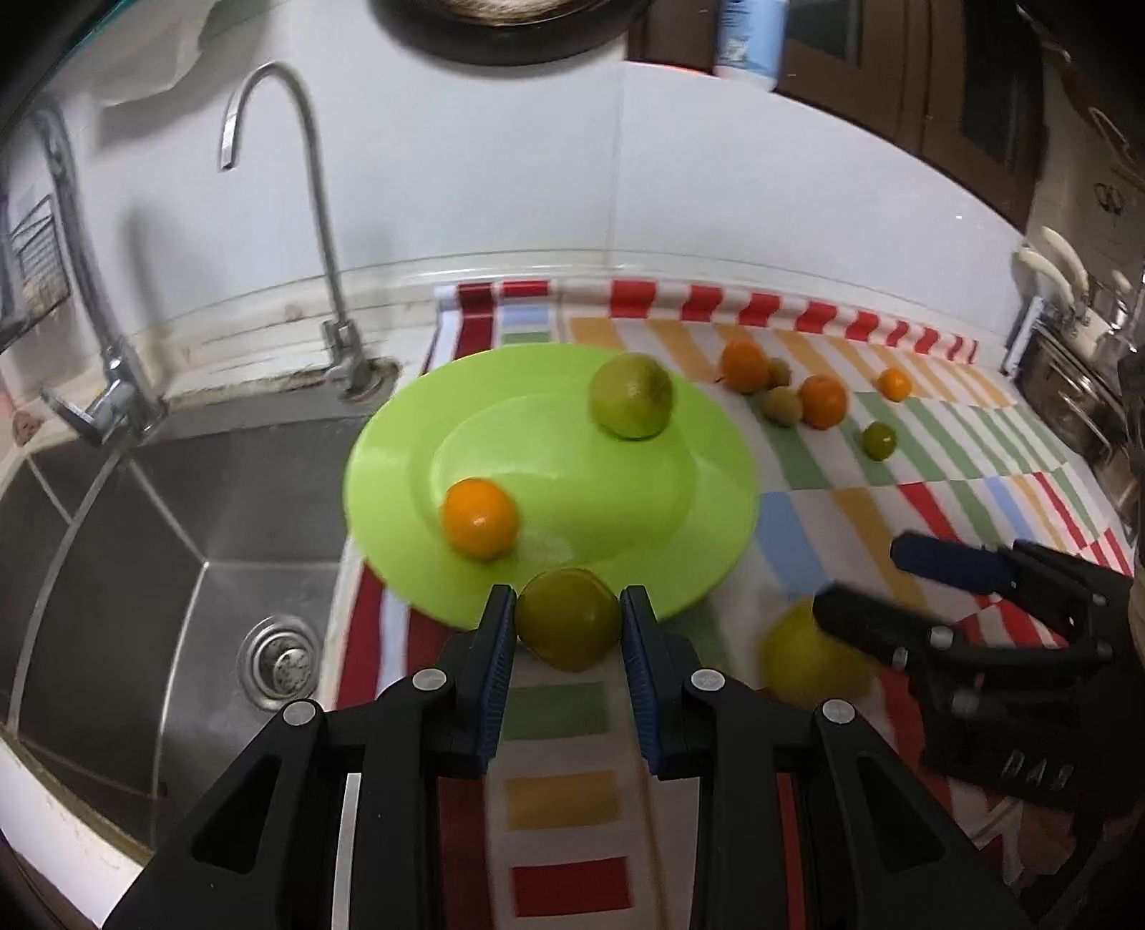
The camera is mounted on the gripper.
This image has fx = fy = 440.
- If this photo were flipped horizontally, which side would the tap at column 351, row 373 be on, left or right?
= right
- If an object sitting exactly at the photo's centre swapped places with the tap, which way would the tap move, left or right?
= right
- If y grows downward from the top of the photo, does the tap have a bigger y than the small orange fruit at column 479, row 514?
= no
